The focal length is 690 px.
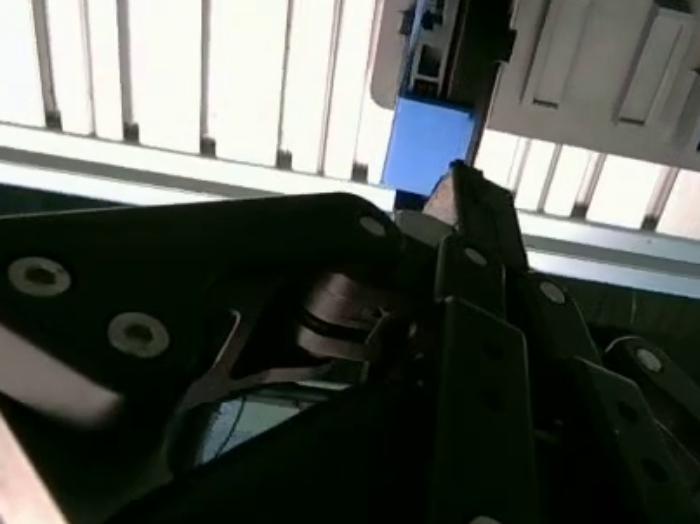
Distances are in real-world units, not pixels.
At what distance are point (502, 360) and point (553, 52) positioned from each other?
247 mm

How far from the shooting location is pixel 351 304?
0.111 meters

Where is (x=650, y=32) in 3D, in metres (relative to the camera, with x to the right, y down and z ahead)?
(0.133, -0.102, 0.290)

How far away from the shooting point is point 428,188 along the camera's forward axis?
7.41 inches

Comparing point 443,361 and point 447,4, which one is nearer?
point 443,361

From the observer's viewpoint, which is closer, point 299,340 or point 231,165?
point 299,340

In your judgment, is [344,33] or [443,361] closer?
[443,361]

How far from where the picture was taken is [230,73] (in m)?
0.343

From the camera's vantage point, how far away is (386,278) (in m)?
0.111

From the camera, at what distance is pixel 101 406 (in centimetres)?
7.1

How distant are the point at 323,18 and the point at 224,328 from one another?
255 mm

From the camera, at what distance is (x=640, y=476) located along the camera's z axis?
0.078m

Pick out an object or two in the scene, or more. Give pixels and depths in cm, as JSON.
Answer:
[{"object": "disk", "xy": [428, 132], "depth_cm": 18.0}]

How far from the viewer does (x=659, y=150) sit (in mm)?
327

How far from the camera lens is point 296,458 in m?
0.073

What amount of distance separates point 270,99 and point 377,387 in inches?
11.06

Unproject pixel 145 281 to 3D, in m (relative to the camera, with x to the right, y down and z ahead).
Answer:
(-0.024, 0.002, 0.084)

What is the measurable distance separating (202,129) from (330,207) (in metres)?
0.267
